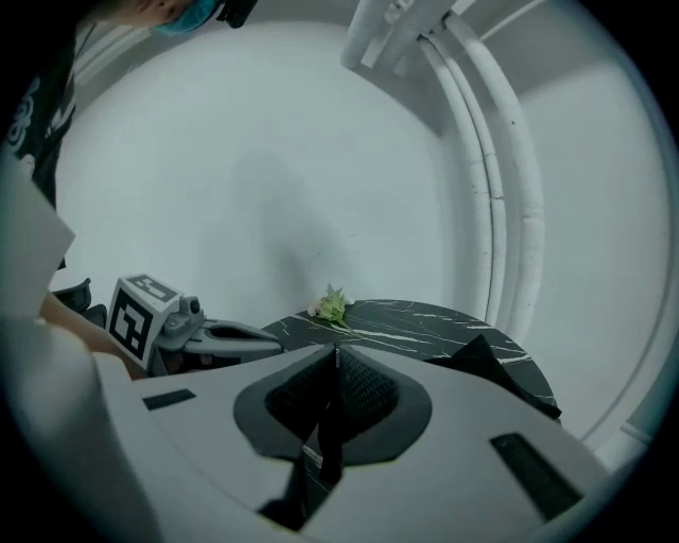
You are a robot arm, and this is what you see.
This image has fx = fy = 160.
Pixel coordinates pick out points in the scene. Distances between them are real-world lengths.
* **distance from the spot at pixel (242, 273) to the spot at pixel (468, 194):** 1110 mm.
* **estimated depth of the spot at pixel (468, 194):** 640 mm.
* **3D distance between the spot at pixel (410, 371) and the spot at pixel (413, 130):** 1042 mm.
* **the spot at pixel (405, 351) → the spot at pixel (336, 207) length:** 564 mm.
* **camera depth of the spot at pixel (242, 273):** 573 mm.
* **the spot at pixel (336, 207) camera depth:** 633 mm.
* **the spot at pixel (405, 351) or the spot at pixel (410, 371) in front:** The spot at pixel (410, 371).
